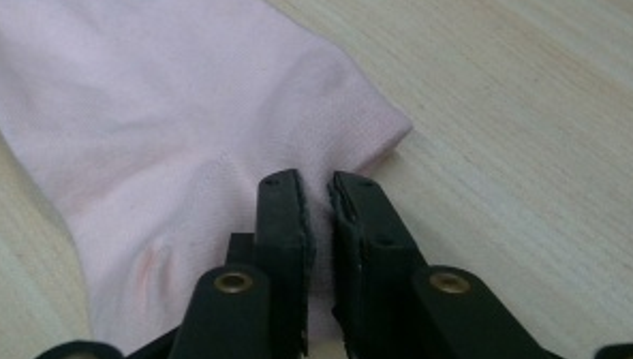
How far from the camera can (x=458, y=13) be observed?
0.140 m

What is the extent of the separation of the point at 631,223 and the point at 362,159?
0.238ft

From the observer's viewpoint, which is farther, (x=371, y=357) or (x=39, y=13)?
(x=39, y=13)

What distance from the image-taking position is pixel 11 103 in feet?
0.373

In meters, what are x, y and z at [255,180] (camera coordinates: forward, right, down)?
(0.098, -0.013, 0.000)

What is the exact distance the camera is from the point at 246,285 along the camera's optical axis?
6.9 cm

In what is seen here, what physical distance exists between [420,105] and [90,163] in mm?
87

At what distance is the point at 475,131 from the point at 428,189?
0.021m

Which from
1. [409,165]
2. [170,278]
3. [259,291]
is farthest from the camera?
[409,165]

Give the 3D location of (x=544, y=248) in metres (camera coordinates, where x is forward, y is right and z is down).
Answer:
(0.120, 0.056, 0.017)

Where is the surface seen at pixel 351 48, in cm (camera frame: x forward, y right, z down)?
(13.7, 1.0, -3.8)

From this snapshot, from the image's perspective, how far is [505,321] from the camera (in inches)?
2.55

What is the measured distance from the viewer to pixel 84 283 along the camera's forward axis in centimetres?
10.5

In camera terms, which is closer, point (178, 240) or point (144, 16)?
point (178, 240)

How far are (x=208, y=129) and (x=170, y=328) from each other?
1.77 inches

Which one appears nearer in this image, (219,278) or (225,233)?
(219,278)

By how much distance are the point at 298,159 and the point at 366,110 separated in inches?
0.77

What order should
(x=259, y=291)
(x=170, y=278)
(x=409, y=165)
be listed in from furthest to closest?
(x=409, y=165), (x=170, y=278), (x=259, y=291)

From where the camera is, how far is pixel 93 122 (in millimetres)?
108

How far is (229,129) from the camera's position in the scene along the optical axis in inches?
4.17

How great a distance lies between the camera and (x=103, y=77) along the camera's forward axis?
0.377ft

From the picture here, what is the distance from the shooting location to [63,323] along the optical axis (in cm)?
10.9

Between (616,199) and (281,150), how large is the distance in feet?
0.288
